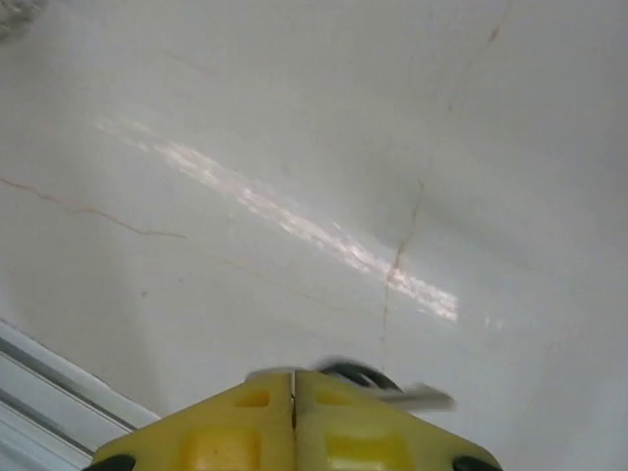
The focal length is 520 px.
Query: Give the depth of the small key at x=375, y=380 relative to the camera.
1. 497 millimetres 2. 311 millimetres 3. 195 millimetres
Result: 3
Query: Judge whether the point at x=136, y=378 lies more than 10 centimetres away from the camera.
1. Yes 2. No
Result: 1
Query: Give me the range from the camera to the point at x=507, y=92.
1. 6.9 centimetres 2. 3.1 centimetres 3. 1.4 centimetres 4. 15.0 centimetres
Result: 4
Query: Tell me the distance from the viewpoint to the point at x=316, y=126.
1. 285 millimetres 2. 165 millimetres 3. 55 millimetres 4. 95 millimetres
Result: 2
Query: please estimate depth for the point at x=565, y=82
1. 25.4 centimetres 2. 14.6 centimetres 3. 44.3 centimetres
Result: 2
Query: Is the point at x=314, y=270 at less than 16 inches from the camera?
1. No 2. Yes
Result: 2
